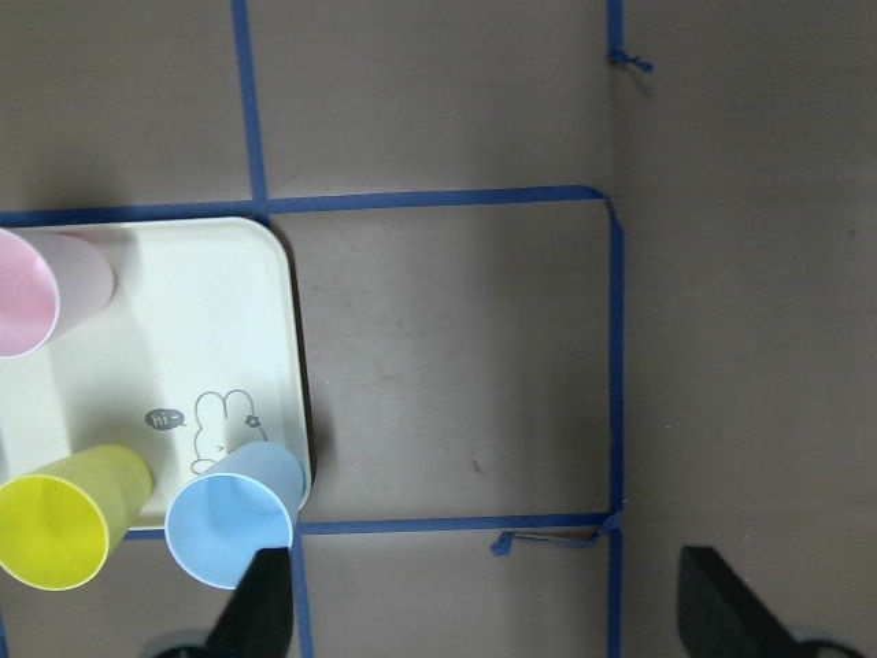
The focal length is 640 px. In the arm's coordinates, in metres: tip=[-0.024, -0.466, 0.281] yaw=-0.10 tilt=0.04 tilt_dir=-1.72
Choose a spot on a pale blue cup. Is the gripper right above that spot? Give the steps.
Pale blue cup: pixel (236, 510)
Spot straight below the gripper: (463, 351)
Offset right in the image: about -0.165 m
Offset up in the image: about -0.111 m
Image right, in the arm's axes = (cos(yaw), sin(yaw)) = (cos(-0.10), sin(-0.10)) = (0.995, -0.100)
Image up, in the arm's axes = (-sin(yaw), cos(yaw)) = (0.100, 0.995)
Move = offset right * image right + offset up * image up = -0.165 * (0.995, -0.100) + (-0.111) * (0.100, 0.995) = (-0.175, -0.094) m
Goal = tip + move = (-0.024, -0.466) + (-0.175, -0.094) = (-0.199, -0.560) m
Length of the move = sqrt((-0.175)^2 + (-0.094)^2) = 0.199 m
Lined up (within 0.02 m)? 0.199 >= 0.02, so no
